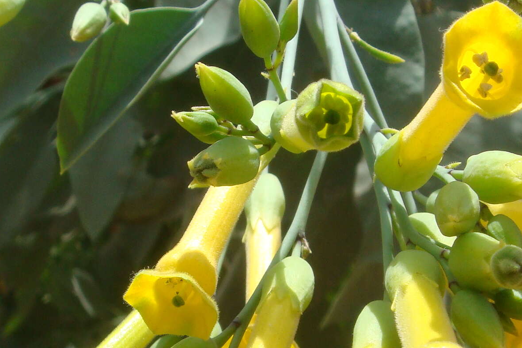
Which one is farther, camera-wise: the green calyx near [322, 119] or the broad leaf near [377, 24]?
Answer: broad leaf
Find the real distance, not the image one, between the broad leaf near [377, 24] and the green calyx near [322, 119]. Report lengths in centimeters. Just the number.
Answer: 6.0
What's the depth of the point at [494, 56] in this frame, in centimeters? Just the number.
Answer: 13.0
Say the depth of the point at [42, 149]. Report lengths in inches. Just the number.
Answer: 10.2
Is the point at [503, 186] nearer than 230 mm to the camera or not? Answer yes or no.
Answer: Yes
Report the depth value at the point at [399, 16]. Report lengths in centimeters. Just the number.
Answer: 17.9
